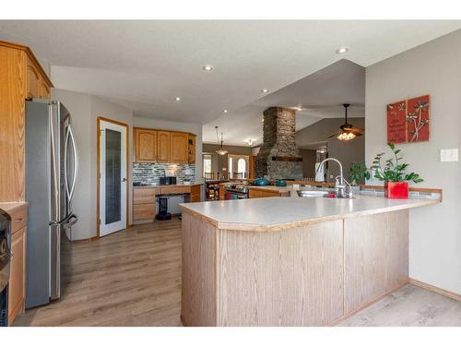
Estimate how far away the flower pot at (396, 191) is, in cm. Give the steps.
Endpoints: (384, 190), (408, 190)
Actual span ≈ 23.9 cm
Span in pixels = 408 − 384 = 24 px
Focal length ≈ 230 px
Distance from the camera = focal length × actual span ÷ span in pixels = 230 × 23.9 ÷ 24 = 229.0 cm
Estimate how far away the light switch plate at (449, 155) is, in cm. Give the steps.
Endpoints: (439, 155), (458, 155)
Actual span ≈ 17.0 cm
Span in pixels = 458 − 439 = 19 px
Distance from the camera = focal length × actual span ÷ span in pixels = 230 × 17.0 ÷ 19 = 205.8 cm
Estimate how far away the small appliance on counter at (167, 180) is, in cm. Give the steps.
Endpoints: (159, 180), (176, 180)
Actual span ≈ 42.6 cm
Span in pixels = 176 − 159 = 17 px
Distance from the camera = focal length × actual span ÷ span in pixels = 230 × 42.6 ÷ 17 = 576.4 cm
